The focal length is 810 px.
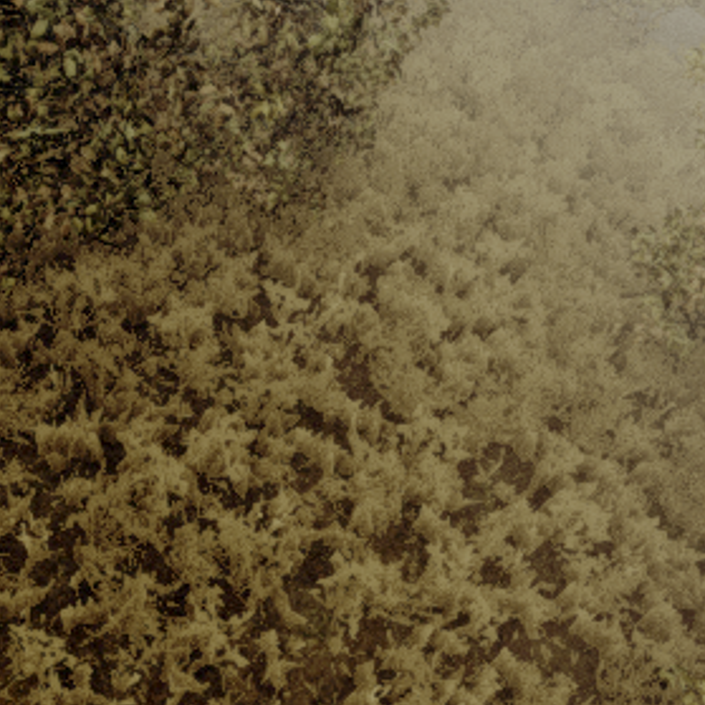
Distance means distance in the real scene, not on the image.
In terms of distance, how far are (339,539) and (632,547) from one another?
2.67 metres

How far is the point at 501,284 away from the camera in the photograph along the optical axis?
335 inches

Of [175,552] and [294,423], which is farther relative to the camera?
[294,423]

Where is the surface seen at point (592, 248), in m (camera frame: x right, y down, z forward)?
(2.65, -1.22, 9.18)

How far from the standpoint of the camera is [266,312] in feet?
25.2

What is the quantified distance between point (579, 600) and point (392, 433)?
185 centimetres

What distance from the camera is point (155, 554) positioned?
6012 millimetres

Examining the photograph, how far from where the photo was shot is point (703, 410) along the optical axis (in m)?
8.44

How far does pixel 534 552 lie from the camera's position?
7.13m

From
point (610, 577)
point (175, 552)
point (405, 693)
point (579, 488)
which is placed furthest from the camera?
point (579, 488)

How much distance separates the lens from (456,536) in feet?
21.7

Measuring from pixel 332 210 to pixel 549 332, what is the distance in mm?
2477

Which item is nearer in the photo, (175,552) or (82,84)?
(82,84)

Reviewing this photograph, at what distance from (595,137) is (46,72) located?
26.2 feet

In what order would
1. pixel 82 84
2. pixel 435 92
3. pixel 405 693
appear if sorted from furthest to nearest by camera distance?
pixel 435 92 > pixel 405 693 > pixel 82 84

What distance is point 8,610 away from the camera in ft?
17.5

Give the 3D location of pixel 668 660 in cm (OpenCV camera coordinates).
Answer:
(218, 207, 630)

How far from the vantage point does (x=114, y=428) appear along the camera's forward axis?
6196 mm

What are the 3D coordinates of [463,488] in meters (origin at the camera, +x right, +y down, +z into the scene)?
(0.91, 1.09, 7.26)

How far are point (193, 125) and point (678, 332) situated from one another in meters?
5.29

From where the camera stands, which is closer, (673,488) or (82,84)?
(82,84)

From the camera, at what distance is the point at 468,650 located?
6431 millimetres

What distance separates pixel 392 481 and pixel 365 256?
2.51 meters
